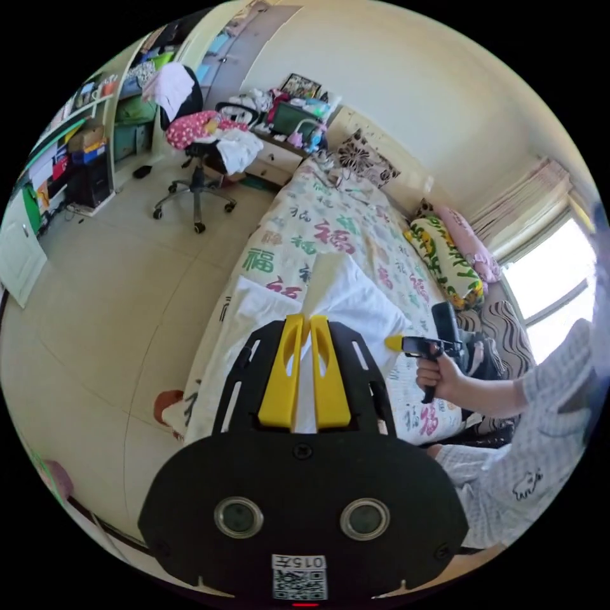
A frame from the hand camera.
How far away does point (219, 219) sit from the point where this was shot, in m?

1.003 m

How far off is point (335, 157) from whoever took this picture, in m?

1.036 m

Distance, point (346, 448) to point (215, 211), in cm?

136.7 cm

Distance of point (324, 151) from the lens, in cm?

102.0 cm

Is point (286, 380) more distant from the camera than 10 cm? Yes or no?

no

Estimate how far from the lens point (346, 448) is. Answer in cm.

4.6 cm

